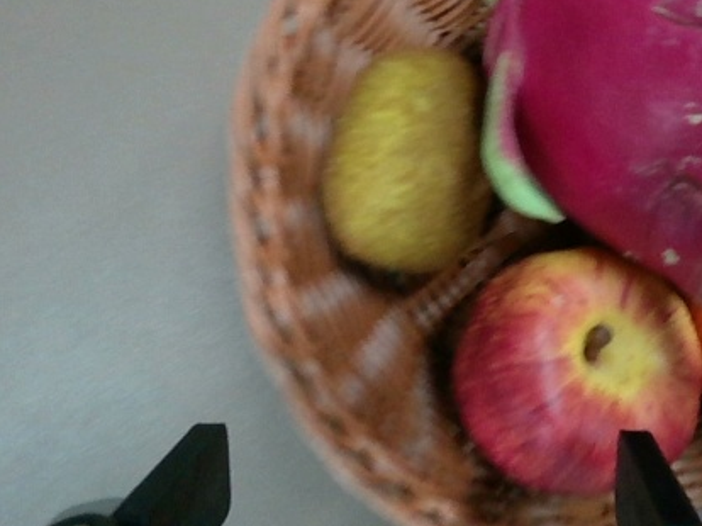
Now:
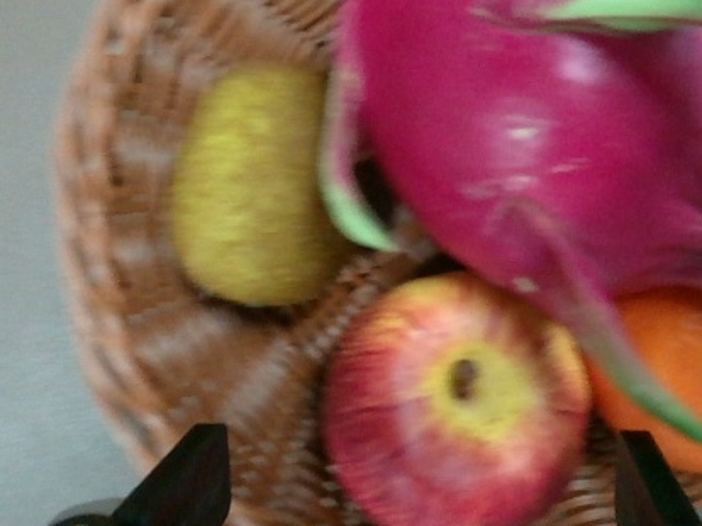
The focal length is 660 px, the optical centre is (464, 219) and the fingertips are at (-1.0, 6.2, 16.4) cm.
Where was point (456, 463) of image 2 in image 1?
[594, 417]
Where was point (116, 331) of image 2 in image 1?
[281, 284]
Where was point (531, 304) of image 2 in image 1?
[660, 277]
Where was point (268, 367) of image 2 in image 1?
[388, 330]
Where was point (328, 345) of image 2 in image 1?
[438, 313]
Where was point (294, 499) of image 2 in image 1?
[424, 449]
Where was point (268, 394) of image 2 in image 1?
[389, 355]
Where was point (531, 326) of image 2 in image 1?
[657, 298]
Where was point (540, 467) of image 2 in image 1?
[667, 425]
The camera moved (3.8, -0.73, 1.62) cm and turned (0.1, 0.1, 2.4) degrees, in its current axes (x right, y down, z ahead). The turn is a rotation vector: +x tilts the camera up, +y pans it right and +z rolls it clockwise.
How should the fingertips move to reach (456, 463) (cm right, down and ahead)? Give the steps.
Same point in image 1: (594, 417)
Lens distortion: small
Corrected for the turn = (594, 417) rotated by (-0.1, -0.1, -2.4) degrees = (601, 413)
Disparity in x = 601 − 456 = 145 px
Pixels from centre = 601 − 464 = 137 px
Depth = (focal length × move right − pixels from centre × move ahead) / disparity = (660 × 3.8 − 137 × 1.62) / 145 = (2508 − 221.94) / 145 = 2286.06 / 145 = 15.8 cm
Right of the camera = (x − centre x) × depth / focal length = (456 − 464) × 15.8 / 660 = -0.2 cm
Down from the camera = (y − centre y) × depth / focal length = (463 − 219) × 15.8 / 660 = 5.8 cm
From the fingertips = (right, down, depth) − fingertips = (-0.2, 5.8, 15.8) − (-1.0, 6.2, 16.4) = (0.8, -0.4, -0.6) cm
Would the fingertips close on that exact spot? yes
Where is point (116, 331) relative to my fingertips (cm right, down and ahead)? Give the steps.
Same point in image 1: (281, 284)
Lens distortion: small
Corrected for the turn = (281, 284) rotated by (-0.1, -0.1, -2.4) degrees = (283, 293)
Disparity in x = 283 − 116 = 167 px
Pixels from centre = 283 − 464 = -181 px
Depth = (focal length × move right − pixels from centre × move ahead) / disparity = (660 × 3.8 − (-181) × 1.62) / 167 = (2508 − (-293.22)) / 167 = 2801.22 / 167 = 16.8 cm
Right of the camera ≈ -9.0 cm
Down from the camera ≈ 2.9 cm
From the fingertips = (right, down, depth) − fingertips = (-9.0, 2.9, 16.8) − (-1.0, 6.2, 16.4) = (-8.0, -3.3, 0.4) cm
Would the fingertips close on that exact spot? no
